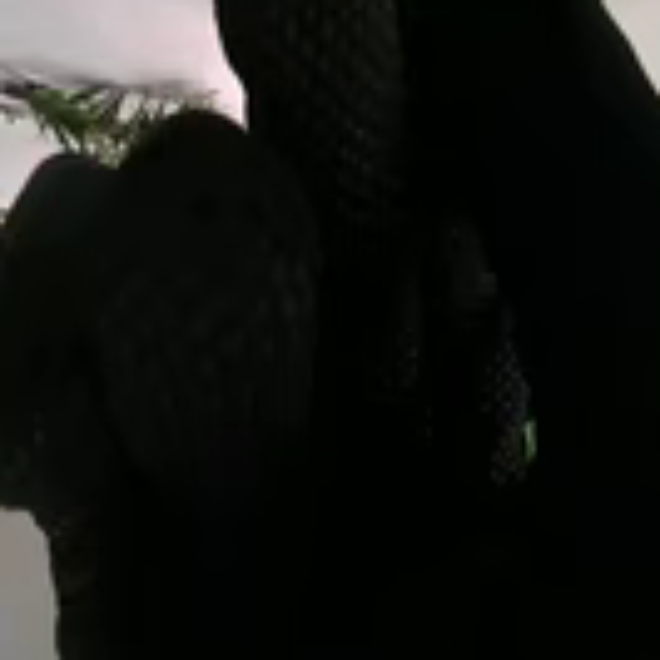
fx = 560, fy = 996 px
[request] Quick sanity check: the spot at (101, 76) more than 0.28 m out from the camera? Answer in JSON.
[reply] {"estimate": false}
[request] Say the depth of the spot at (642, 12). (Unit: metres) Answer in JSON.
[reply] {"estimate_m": 0.149}
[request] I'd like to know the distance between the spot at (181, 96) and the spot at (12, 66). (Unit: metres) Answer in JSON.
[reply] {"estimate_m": 0.048}
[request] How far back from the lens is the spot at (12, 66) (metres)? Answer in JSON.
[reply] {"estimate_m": 0.154}
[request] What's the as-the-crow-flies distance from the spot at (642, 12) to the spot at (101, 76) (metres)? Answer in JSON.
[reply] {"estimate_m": 0.155}
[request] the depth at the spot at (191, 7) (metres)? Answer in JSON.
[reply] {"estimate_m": 0.136}
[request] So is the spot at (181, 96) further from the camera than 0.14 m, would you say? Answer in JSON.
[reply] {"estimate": true}
